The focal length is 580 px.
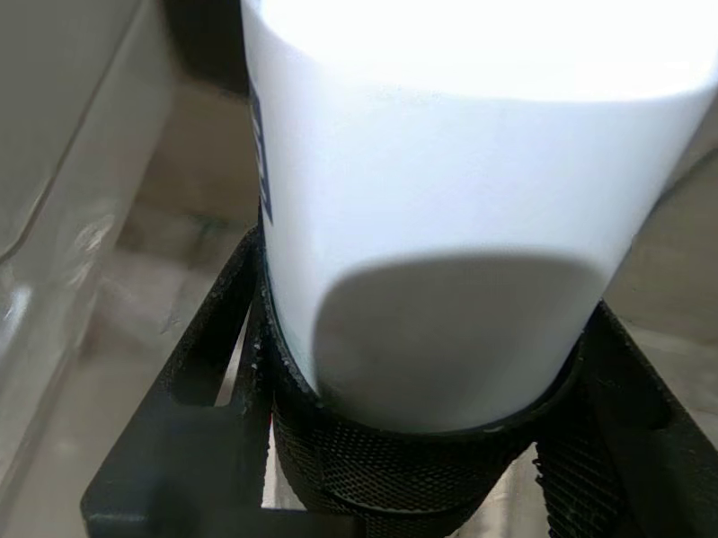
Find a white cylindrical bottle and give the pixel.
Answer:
(471, 217)

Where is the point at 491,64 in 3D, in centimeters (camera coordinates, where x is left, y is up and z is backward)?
(-1.1, 1.7, -4.8)

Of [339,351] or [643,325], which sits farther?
[643,325]

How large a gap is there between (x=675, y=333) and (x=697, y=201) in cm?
26.3

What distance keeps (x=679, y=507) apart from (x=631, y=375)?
0.88 inches

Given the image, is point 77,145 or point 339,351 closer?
point 339,351

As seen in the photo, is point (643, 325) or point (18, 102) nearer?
point (18, 102)

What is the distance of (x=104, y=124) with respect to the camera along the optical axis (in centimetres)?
23.1

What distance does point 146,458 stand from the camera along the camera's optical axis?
0.229ft

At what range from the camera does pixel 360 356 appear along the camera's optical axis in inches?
2.87

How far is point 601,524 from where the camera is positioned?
74mm

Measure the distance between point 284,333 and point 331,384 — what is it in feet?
0.034

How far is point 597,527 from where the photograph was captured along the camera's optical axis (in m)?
0.075

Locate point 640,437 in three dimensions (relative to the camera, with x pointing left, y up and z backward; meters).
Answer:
(-0.036, -0.022, -0.075)

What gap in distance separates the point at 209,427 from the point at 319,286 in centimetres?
2.5

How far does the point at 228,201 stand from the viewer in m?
0.640

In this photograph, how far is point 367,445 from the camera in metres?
0.084

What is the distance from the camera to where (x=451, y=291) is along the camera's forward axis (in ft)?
0.206
